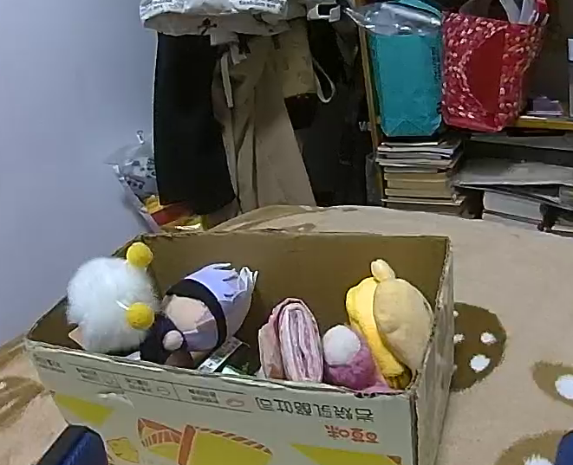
**Question:** Work out how much farther the spot at pixel (314, 31) lies from the camera than the spot at pixel (283, 364) does.
(1) 258 millimeters
(2) 126 millimeters
(3) 528 millimeters
(4) 1084 millimeters
**Answer:** (4)

**Question:** Which is closer to where the photo was taken from, the cardboard box seen at (246, 438) or the purple-hatted doll seen at (204, 309)?
(1) the purple-hatted doll
(2) the cardboard box
**Answer:** (2)

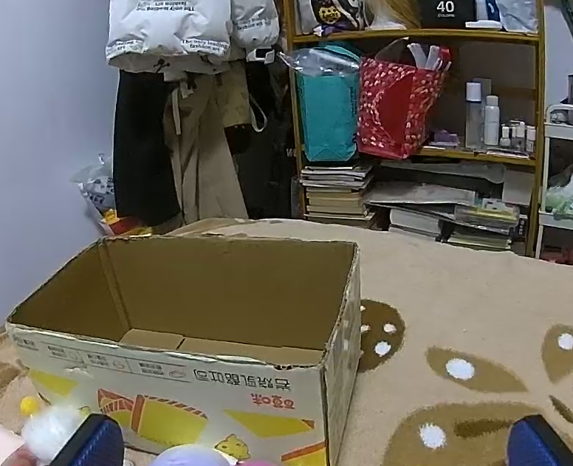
**Question:** Work out how much farther the spot at pixel (119, 205) lies from the camera than the spot at pixel (170, 263) does.
(1) 170 millimeters
(2) 296 millimeters
(3) 514 millimeters
(4) 894 millimeters
**Answer:** (4)

**Question:** Which is closer to where the photo was taken from, the spot at pixel (18, 263) or the spot at pixel (276, 387)?
(1) the spot at pixel (18, 263)
(2) the spot at pixel (276, 387)
**Answer:** (2)

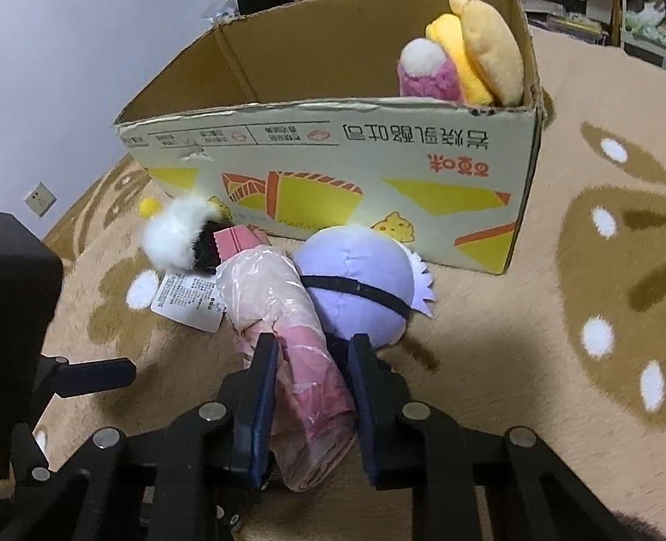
**Question:** Work out how much farther the spot at pixel (472, 262) lies from the camera than the cardboard box seen at (331, 159) does.
(1) 33 millimeters
(2) 61 millimeters
**Answer:** (1)

**Question:** Which is closer to where the photo was taken from, the spot at pixel (465, 266) or the spot at pixel (528, 43)?
(1) the spot at pixel (528, 43)
(2) the spot at pixel (465, 266)
**Answer:** (1)

